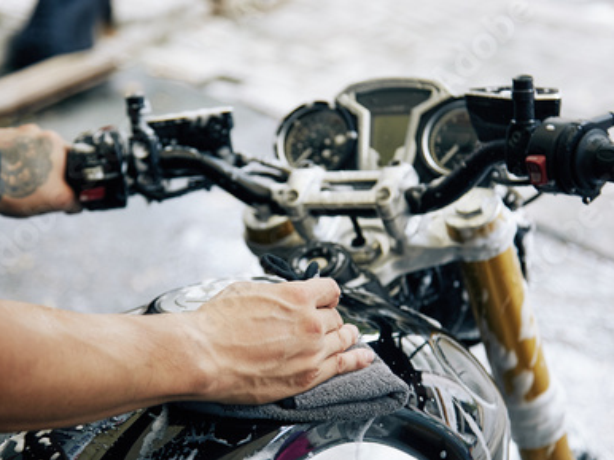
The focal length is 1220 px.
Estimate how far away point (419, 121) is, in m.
1.253
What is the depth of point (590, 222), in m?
2.504
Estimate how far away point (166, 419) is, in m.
0.988
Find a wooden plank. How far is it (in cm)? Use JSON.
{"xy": [37, 85], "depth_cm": 346.9}
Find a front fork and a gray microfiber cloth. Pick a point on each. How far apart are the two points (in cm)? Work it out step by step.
Front fork: at (514, 339), depth ≈ 123.9 cm
Gray microfiber cloth: at (326, 398), depth ≈ 98.1 cm
Offset across the image ≈ 20.1 cm
Depth offset = 123.9 − 98.1 = 25.8 cm
Straight-line distance = √(offset across the image² + depth offset²) = √(20.1² + 25.8²) = 32.7 cm
